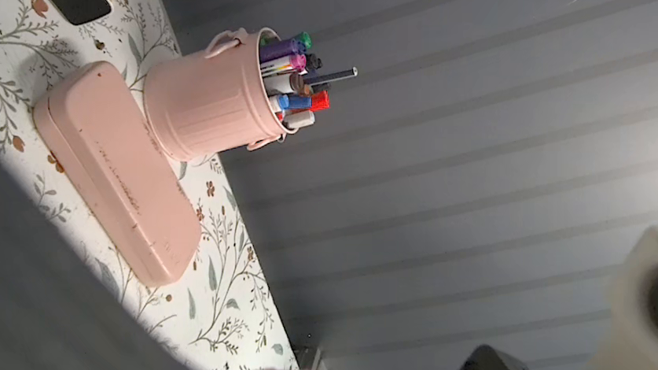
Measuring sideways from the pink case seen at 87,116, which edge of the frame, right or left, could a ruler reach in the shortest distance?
left

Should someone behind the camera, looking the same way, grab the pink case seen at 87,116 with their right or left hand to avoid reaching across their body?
left

